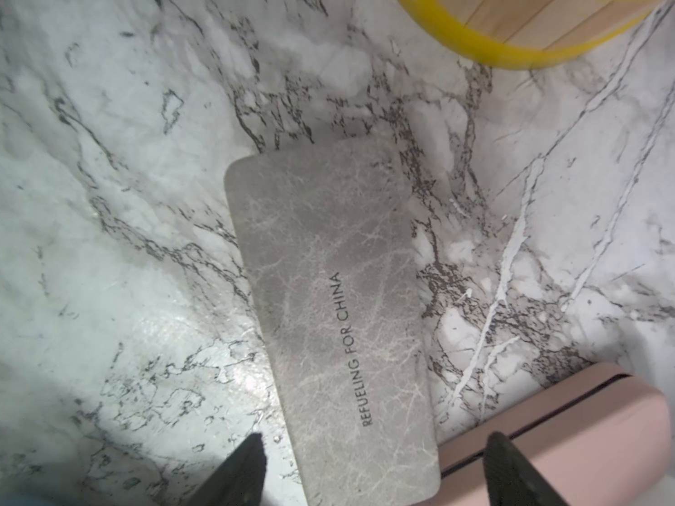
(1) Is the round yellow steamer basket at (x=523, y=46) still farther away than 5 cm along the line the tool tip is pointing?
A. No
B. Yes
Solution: B. Yes
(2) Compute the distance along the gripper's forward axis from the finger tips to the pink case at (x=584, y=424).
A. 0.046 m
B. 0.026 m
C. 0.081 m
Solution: A. 0.046 m
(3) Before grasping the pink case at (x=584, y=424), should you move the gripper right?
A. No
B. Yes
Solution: B. Yes
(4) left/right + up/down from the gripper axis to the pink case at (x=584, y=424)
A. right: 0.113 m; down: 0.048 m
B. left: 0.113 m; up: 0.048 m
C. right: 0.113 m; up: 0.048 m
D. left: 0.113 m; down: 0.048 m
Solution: A. right: 0.113 m; down: 0.048 m
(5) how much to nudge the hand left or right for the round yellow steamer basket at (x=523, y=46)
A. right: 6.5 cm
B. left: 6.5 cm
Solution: A. right: 6.5 cm
